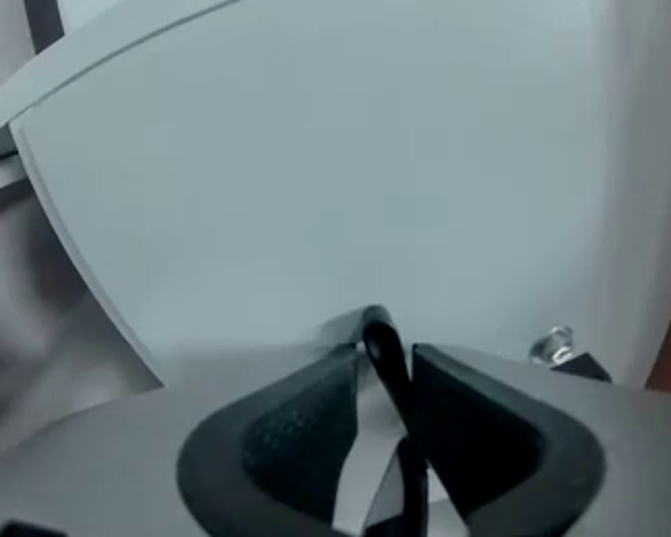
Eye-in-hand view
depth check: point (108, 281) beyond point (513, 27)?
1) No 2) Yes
2) Yes

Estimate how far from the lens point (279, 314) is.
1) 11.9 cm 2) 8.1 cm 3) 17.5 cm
1) 11.9 cm

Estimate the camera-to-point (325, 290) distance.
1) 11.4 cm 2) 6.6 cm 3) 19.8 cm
1) 11.4 cm

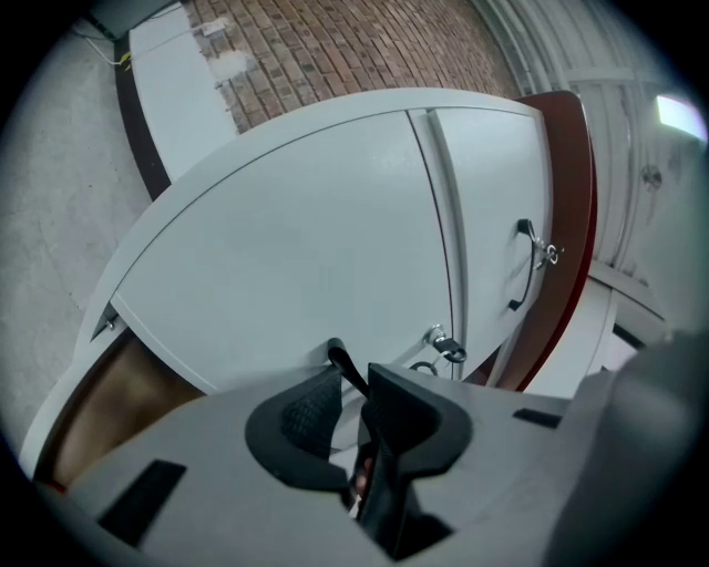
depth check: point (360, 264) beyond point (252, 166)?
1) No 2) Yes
2) Yes

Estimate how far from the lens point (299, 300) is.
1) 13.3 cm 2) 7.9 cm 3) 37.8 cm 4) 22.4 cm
2) 7.9 cm

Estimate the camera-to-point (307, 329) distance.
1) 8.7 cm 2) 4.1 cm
1) 8.7 cm

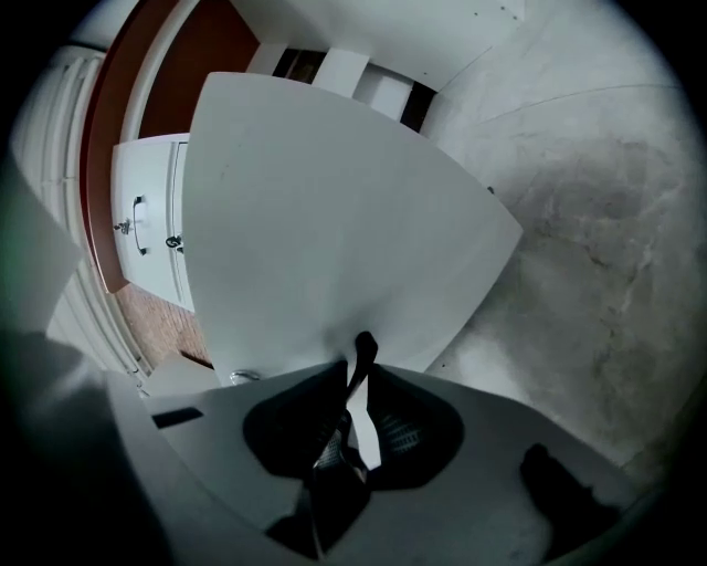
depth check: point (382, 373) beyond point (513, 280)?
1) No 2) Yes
1) No

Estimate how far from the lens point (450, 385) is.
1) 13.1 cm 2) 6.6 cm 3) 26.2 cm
2) 6.6 cm

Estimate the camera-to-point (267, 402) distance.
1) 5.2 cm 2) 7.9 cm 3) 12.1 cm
1) 5.2 cm

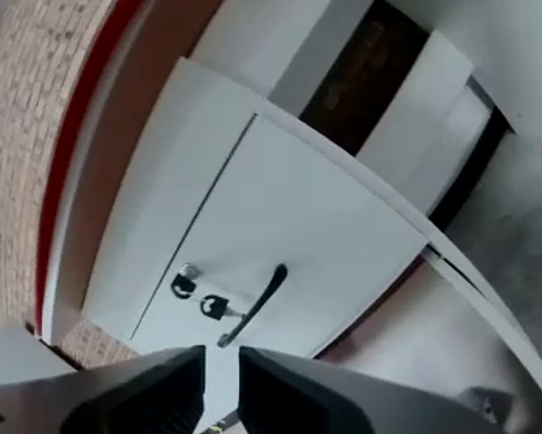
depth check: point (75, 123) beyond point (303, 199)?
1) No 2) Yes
1) No

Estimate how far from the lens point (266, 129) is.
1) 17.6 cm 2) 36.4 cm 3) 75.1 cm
1) 17.6 cm

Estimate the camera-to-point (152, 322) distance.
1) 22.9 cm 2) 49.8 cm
1) 22.9 cm

